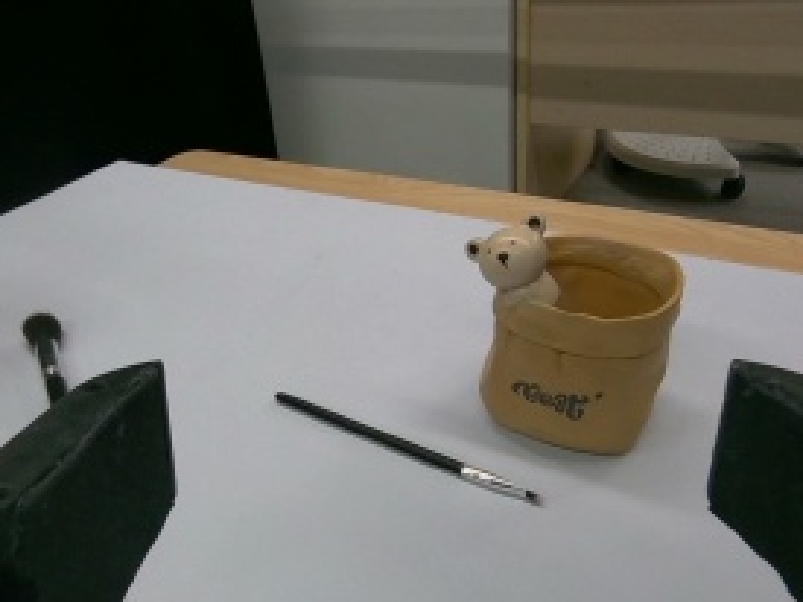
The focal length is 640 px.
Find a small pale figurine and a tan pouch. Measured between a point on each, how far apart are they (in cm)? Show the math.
Small pale figurine: pixel (506, 255), depth ~ 25.0 cm
Tan pouch: pixel (576, 357), depth ~ 25.7 cm
Difference in the image plane ~ 5.0 cm
Depth difference = 25.7 - 25.0 = 0.7 cm
Straight-line distance = sqrt(difference in the image plane**2 + depth difference**2) = sqrt(5.0**2 + 0.7**2) = 5.0 cm
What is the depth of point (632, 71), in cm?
133.9
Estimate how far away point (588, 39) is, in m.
1.349
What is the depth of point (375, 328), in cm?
38.9
